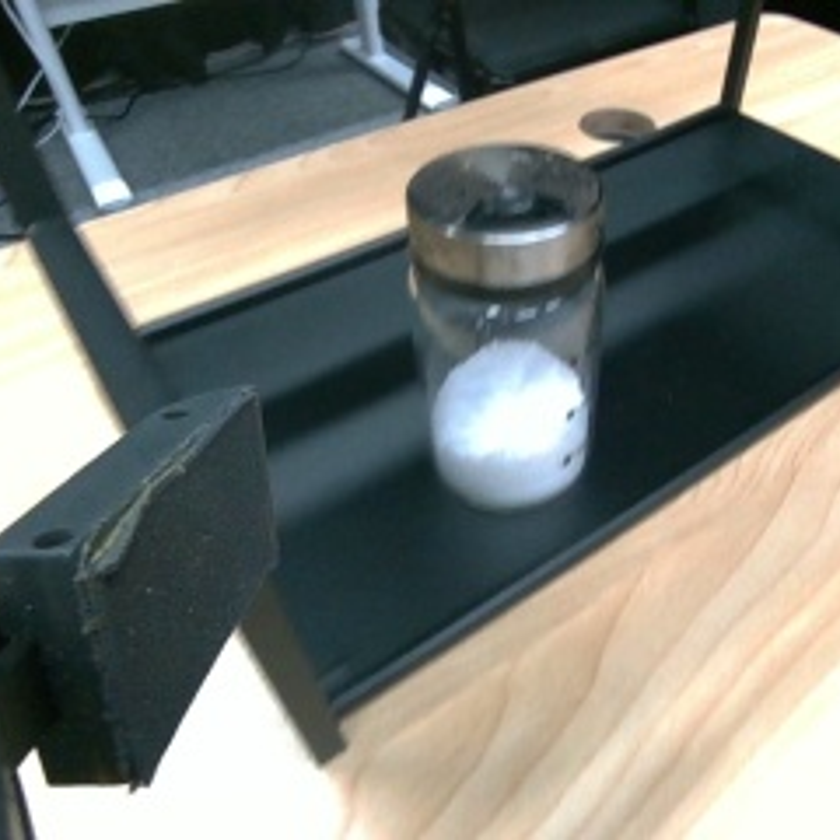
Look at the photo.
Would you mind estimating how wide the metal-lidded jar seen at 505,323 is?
About 0.055 m across.

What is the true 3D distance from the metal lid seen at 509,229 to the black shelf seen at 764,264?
Roughly 0.216 m.

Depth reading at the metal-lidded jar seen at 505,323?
It's roughly 0.214 m from the lens.

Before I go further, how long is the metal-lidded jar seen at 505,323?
About 0.117 m.

